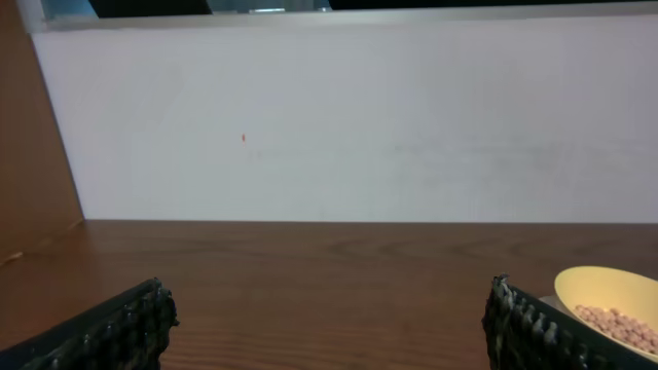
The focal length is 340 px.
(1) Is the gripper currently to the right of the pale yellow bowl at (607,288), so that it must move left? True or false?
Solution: False.
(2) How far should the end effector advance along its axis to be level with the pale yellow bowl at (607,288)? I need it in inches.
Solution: About 7.2 inches.
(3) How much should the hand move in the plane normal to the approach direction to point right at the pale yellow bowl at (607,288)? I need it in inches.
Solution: Right 10.9 inches, then down 6.6 inches.
